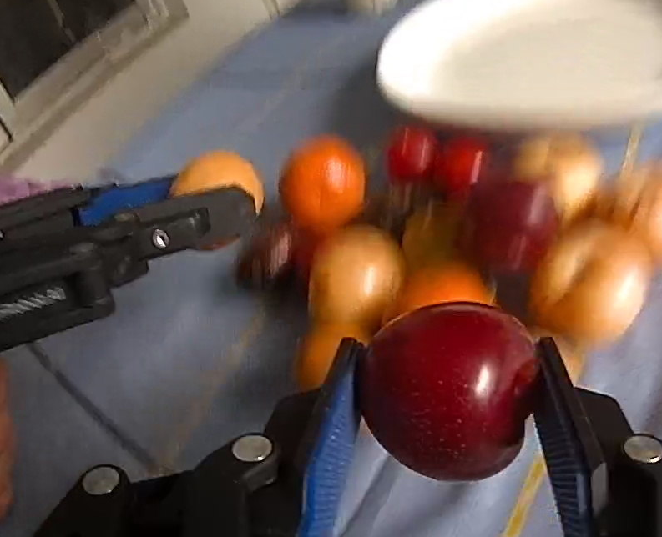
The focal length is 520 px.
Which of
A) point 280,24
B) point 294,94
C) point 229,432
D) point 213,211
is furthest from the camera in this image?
point 280,24

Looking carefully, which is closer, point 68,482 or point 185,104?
point 68,482

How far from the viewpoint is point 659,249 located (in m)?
0.167

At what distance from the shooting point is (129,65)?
1258 mm

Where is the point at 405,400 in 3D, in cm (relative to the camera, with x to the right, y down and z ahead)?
(1.4, 2.7, 10.0)

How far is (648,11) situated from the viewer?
303mm

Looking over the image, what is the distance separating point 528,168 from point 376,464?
0.453 feet

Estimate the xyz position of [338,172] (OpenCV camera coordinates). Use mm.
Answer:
(3, -49, 261)

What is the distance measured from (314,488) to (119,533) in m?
0.031

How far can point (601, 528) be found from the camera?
5.8 cm

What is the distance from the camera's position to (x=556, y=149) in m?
0.209

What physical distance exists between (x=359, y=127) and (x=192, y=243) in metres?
0.229

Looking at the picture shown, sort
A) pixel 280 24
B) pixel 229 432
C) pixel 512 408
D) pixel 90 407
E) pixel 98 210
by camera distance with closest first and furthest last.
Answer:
pixel 512 408
pixel 98 210
pixel 229 432
pixel 90 407
pixel 280 24

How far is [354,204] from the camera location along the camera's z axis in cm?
26.4

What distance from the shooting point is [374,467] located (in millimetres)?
189

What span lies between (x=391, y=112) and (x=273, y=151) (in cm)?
9.8

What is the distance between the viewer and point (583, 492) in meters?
0.064

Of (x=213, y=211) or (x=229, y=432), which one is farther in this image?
(x=229, y=432)

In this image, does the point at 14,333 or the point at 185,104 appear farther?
the point at 185,104

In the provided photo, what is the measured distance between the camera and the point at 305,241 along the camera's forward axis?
0.840 ft

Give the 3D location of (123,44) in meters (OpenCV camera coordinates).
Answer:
(-0.647, -0.631, 1.334)

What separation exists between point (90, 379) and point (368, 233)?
0.699 feet
